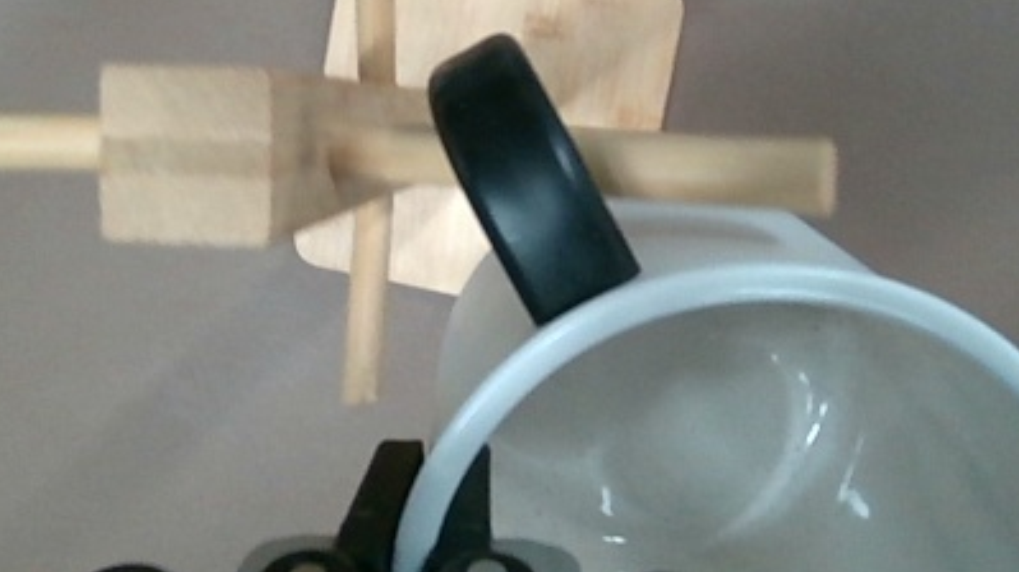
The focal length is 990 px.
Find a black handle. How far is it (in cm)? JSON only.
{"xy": [517, 162], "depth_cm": 12.8}
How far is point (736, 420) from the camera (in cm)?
21.1
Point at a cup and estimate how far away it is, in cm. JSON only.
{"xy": [744, 414], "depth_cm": 21.0}
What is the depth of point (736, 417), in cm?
21.1
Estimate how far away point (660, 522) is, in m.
0.213
